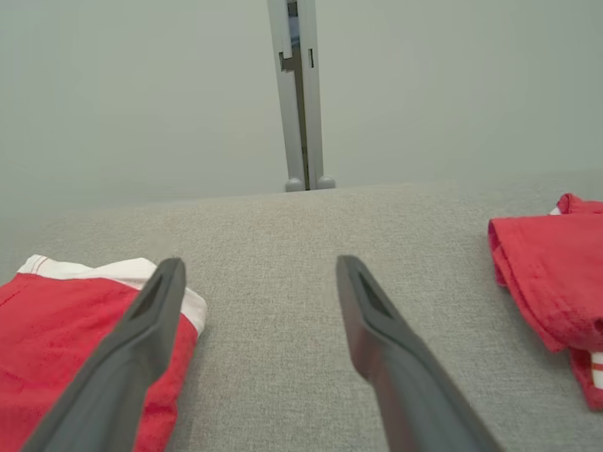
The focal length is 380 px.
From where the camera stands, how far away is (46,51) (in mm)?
758

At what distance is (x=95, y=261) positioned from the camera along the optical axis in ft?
1.223

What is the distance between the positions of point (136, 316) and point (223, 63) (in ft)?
2.558

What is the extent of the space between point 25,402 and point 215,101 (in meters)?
0.725

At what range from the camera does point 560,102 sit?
77.2cm

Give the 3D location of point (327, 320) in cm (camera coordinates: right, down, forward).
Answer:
(1.8, 6.8, 27.8)

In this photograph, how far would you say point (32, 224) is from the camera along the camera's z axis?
19.29 inches

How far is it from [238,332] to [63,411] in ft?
0.722

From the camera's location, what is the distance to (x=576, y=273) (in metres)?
0.258

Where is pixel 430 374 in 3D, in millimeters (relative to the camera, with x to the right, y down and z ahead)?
(23, 27, 73)

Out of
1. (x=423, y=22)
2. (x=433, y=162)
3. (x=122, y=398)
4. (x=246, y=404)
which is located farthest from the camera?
(x=433, y=162)

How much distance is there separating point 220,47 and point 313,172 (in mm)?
323

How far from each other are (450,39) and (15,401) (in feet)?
2.663

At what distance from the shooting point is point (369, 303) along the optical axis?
9.2 centimetres

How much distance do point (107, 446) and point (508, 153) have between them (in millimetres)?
901

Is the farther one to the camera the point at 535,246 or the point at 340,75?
the point at 340,75

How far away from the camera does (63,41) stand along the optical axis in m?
0.749

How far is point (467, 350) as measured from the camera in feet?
0.826

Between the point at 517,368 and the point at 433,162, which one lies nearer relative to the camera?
the point at 517,368

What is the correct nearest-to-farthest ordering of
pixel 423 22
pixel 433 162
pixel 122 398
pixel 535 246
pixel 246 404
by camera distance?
pixel 122 398, pixel 246 404, pixel 535 246, pixel 423 22, pixel 433 162

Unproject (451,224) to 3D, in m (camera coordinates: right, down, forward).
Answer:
(0.140, -0.001, 0.384)

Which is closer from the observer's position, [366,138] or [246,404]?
[246,404]

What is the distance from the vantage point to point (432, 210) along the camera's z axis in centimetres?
41.6
